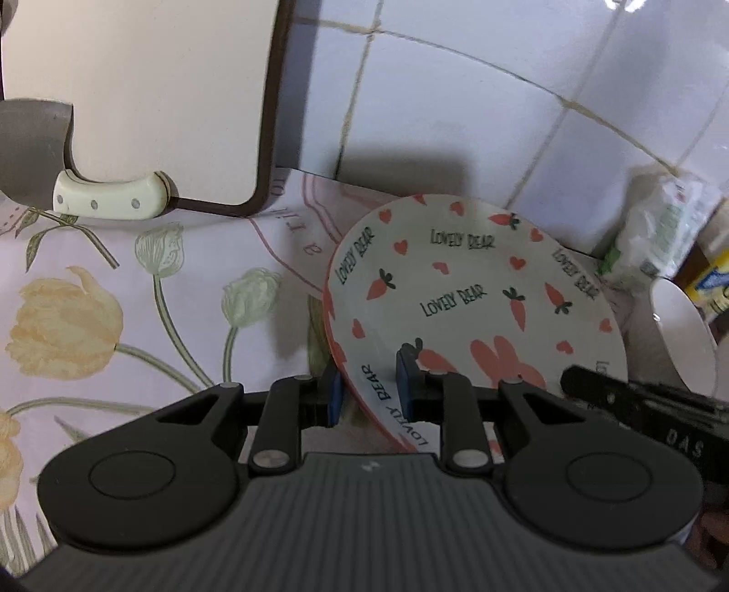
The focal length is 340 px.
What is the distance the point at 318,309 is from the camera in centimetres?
19.6

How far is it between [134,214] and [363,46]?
18.8 cm

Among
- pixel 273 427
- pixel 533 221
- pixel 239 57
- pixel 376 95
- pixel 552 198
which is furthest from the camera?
pixel 533 221

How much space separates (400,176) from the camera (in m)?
0.268

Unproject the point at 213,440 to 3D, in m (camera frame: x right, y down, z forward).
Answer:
(-0.035, 0.036, 0.065)

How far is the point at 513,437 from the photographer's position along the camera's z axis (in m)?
0.077

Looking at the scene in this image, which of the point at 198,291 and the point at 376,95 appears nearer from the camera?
the point at 198,291

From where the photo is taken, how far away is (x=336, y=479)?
0.056 metres

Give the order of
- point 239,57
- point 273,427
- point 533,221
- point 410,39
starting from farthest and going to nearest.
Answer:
point 533,221, point 410,39, point 239,57, point 273,427

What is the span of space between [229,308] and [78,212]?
0.149 m

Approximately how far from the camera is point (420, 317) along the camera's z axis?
0.620 feet

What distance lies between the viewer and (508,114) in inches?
8.45

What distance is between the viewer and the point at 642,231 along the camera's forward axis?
246mm

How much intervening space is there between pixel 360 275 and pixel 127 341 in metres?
0.137

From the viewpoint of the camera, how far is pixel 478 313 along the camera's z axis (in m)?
0.203

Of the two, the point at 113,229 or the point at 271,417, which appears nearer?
the point at 271,417

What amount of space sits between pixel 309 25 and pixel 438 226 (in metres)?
0.161

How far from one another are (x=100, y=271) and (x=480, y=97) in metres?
0.281

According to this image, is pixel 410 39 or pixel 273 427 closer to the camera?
pixel 273 427

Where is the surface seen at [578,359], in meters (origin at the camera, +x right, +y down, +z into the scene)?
(0.139, 0.052, 0.190)

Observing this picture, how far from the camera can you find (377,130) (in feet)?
0.777

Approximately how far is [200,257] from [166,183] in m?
0.060

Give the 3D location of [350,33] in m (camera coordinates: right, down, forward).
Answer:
(-0.011, -0.160, 0.177)
